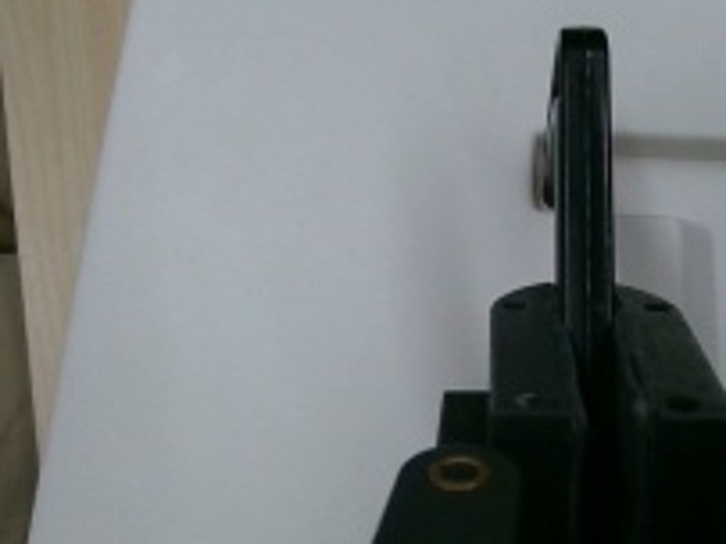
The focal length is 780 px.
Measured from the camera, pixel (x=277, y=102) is 192 millimetres away.
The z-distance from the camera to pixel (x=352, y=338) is 172 millimetres.
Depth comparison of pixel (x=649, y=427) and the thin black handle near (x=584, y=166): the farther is the thin black handle near (x=584, y=166).
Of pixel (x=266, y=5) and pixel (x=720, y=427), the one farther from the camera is pixel (x=266, y=5).
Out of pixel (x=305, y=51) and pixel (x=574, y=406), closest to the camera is pixel (x=574, y=406).
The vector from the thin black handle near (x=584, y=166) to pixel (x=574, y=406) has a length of 42 millimetres.
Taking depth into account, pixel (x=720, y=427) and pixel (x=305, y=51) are 151 millimetres apart.
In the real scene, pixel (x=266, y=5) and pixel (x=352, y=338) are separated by 88 millimetres, point to point.
